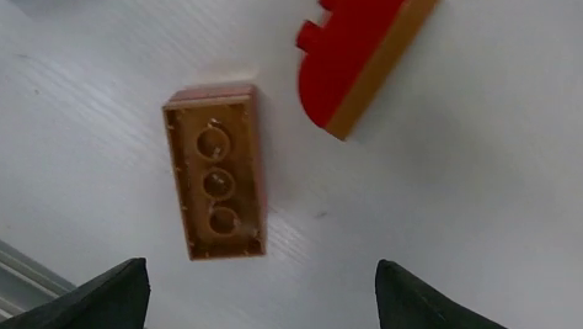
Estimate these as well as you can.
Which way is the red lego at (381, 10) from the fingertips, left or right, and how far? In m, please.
Approximately 0.039 m right.
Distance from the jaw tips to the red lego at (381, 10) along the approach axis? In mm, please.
About 72 mm along the axis.
